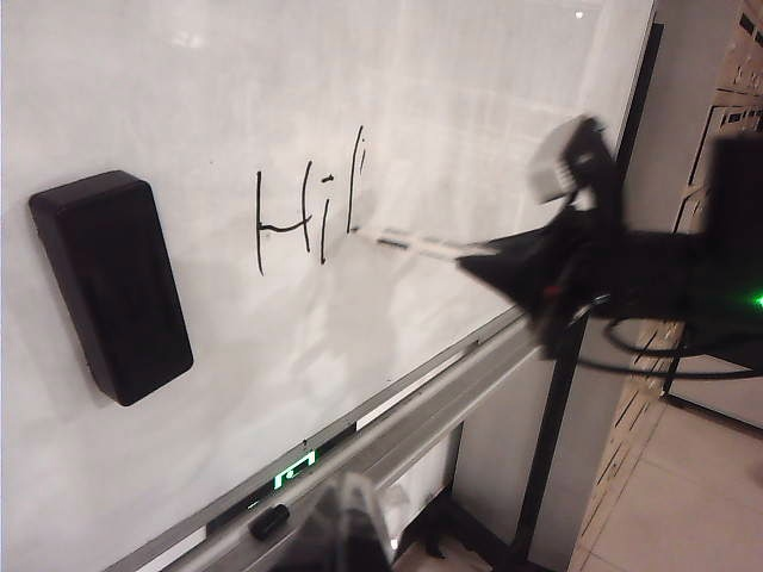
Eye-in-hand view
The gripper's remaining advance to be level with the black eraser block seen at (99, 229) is 17.7 cm.
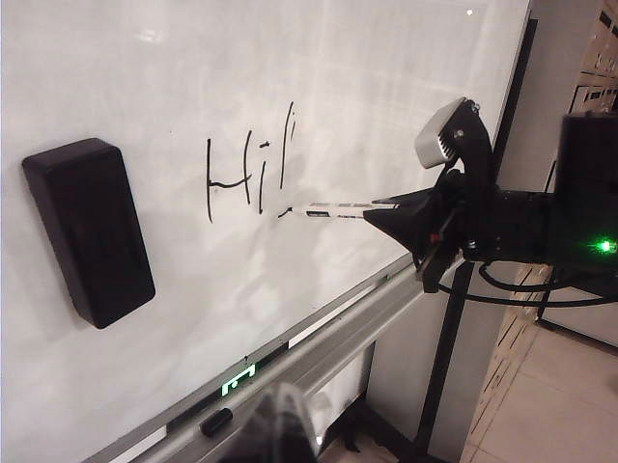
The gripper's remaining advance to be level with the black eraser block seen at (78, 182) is 17.7 cm.
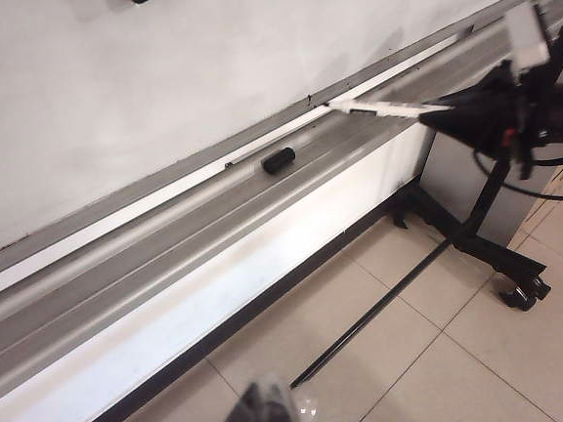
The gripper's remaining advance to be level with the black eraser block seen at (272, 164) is 33.7 cm.
